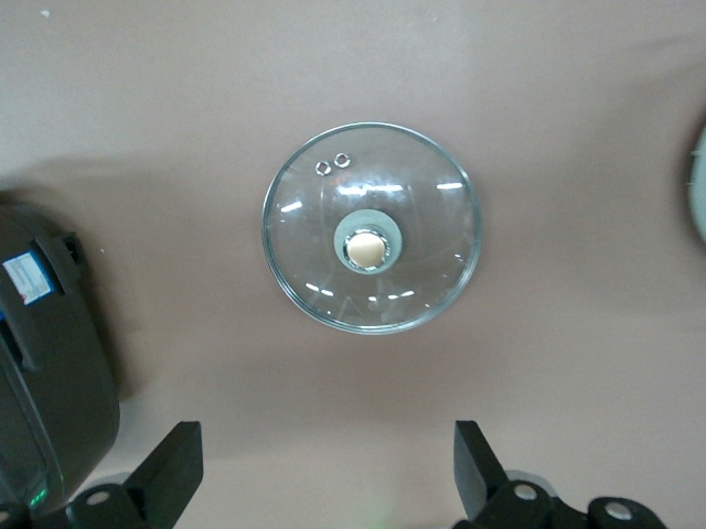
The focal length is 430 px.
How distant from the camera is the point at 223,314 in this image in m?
0.520

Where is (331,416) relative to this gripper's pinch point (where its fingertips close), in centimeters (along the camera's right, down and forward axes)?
(-2.2, 13.0, 39.5)

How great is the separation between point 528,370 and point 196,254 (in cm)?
42.1

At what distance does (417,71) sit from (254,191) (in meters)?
0.209

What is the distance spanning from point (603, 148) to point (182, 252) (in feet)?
1.539

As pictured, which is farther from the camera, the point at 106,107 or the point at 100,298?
the point at 100,298

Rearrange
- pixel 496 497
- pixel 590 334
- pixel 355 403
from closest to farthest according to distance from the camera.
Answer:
pixel 496 497, pixel 590 334, pixel 355 403

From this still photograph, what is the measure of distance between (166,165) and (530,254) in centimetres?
41.0

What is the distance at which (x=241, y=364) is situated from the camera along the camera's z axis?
0.542 metres

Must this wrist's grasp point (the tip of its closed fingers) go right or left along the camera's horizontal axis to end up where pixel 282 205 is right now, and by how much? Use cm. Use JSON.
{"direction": "left", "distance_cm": 7.0}

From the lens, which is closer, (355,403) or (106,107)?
(106,107)

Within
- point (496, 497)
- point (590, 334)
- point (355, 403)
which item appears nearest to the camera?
point (496, 497)

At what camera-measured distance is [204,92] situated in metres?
0.435

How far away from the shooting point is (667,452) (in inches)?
21.49

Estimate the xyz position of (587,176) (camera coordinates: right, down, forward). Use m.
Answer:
(0.239, -0.096, 0.439)

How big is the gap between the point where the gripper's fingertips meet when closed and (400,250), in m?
0.330

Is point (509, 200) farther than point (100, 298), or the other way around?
point (100, 298)

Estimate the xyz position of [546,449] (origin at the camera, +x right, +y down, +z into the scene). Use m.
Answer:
(0.249, 0.236, 0.556)

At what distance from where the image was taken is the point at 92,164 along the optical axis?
46.8 cm

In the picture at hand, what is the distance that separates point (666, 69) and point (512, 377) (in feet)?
1.178

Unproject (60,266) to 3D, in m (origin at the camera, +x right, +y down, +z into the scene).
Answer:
(-0.310, -0.003, 0.443)

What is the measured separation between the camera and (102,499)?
0.334 feet

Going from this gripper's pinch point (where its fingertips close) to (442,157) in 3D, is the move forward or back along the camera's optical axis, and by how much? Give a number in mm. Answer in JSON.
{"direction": "forward", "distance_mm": 276}

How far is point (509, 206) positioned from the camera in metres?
0.455

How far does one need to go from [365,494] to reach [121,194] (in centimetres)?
50.4

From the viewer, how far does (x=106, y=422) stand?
0.503 m

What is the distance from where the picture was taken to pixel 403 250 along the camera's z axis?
47.8 cm
